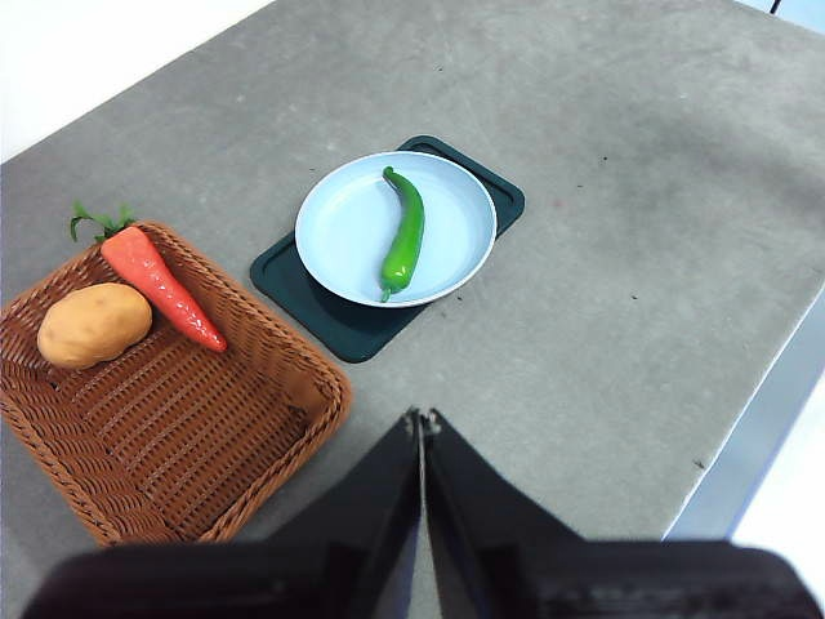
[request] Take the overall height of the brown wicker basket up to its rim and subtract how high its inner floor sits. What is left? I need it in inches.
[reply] 2.1 inches
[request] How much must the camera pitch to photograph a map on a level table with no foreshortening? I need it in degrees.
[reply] 32 degrees
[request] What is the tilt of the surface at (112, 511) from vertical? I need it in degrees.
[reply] 24 degrees
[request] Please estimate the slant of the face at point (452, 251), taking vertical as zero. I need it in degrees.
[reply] 86 degrees
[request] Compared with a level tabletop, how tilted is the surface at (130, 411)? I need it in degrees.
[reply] 0 degrees
